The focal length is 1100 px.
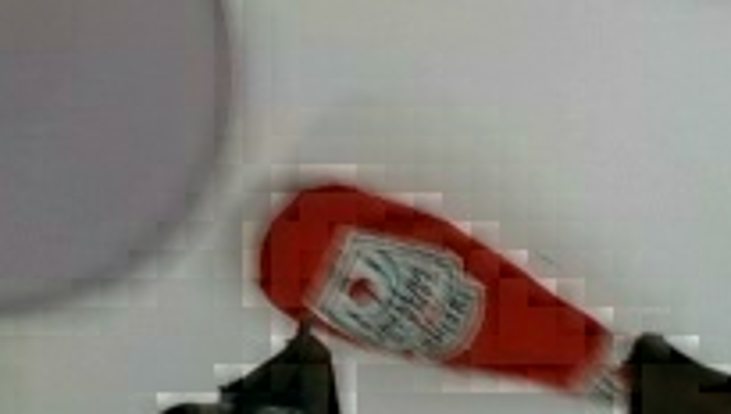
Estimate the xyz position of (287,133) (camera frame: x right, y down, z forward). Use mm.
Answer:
(-39, -37, 549)

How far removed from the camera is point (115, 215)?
0.537 m

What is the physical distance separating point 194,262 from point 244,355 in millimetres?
52

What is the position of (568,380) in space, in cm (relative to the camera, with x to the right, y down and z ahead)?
(9.4, 8.1, 52.7)

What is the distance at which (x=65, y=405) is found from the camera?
0.534 metres

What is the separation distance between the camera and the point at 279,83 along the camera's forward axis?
0.550 meters

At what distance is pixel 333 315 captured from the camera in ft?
1.688

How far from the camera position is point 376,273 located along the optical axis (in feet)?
1.706

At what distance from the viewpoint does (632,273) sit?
1.854 feet

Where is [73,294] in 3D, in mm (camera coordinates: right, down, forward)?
(-144, 43, 534)

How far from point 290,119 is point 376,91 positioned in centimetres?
4.5

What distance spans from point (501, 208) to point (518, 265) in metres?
0.030

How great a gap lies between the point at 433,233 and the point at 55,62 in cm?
20.1

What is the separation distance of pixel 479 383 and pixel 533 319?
0.171 ft

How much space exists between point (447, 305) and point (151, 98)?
174 millimetres

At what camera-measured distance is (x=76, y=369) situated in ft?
1.756

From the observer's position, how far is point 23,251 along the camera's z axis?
52.9cm

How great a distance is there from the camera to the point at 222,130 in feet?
1.784
